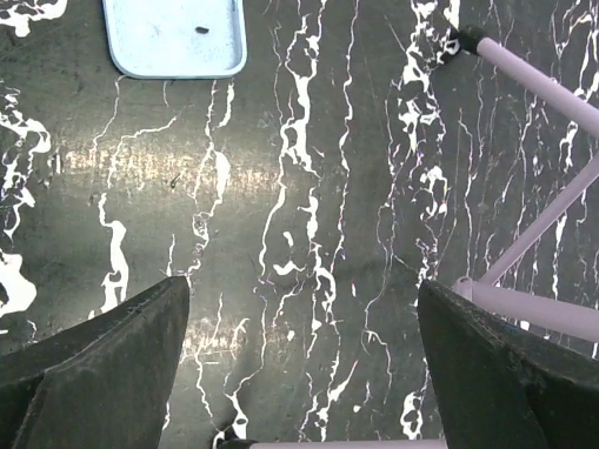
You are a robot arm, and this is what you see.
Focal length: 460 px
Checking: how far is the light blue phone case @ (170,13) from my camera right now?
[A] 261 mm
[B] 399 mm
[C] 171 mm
A
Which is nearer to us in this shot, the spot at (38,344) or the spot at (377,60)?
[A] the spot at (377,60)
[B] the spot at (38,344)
B
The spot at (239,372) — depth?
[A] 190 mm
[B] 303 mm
B
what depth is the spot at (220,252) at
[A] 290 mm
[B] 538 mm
A
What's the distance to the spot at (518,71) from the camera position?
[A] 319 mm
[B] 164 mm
A
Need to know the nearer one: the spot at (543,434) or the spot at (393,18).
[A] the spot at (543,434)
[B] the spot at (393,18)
A
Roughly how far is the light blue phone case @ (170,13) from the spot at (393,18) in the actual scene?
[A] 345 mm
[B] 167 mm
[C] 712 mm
B
